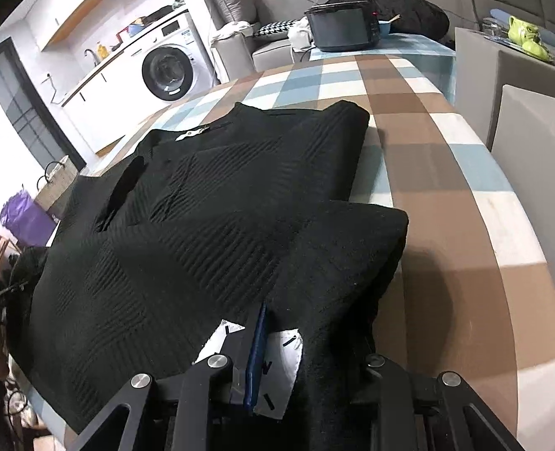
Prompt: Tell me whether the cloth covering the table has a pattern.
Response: Yes, it has a checked pattern.

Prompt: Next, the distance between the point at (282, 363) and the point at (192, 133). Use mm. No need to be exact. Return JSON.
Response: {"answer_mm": 324}

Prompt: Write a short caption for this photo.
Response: Dark garment on a checked tablecloth

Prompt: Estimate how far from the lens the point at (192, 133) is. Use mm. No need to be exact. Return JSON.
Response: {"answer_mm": 333}

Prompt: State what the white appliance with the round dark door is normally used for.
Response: It is normally used for washing clothes.

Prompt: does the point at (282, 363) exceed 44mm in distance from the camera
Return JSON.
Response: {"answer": true}

